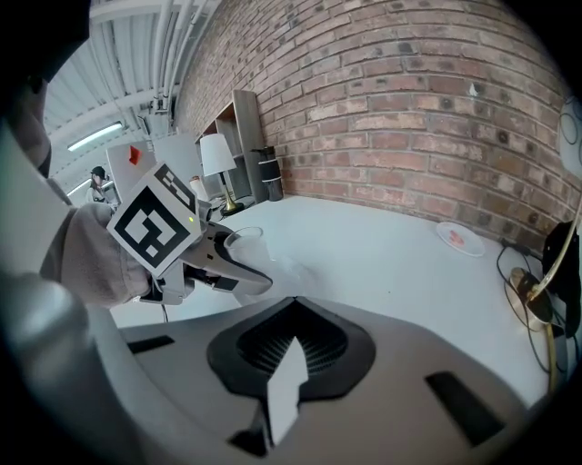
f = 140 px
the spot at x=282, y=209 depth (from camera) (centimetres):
55.6
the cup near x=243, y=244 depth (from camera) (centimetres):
17.3
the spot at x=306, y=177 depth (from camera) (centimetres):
60.4
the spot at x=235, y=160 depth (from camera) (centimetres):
81.8
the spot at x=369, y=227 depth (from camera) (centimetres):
35.6
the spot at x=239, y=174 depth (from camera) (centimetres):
86.7
